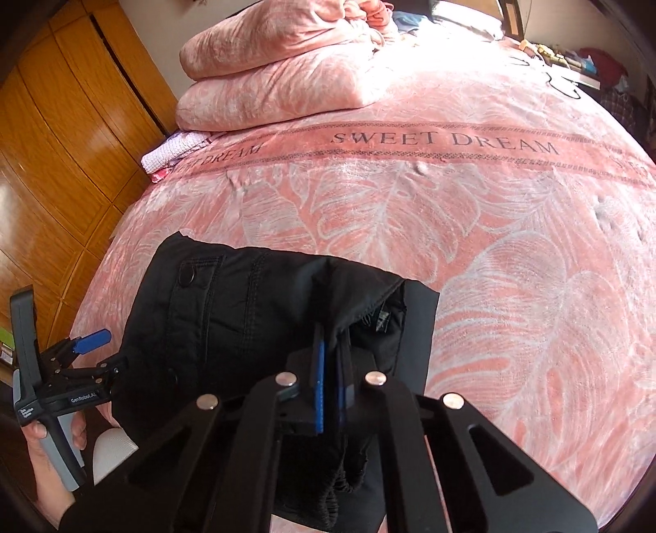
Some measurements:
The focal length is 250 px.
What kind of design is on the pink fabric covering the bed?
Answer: It has large, pale leaf shapes with visible veins.
depth of the point at (381, 212)
Measure in centimeters.
Answer: 29.2
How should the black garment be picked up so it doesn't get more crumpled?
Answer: Grip a folded edge and lift slowly.
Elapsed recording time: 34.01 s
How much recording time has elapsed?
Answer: 34.01 s
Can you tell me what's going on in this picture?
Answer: A hand-held gripper is reaching over a folded black garment on a bed with a pink cover, with folded pink bedding and wooden panelling behind it.
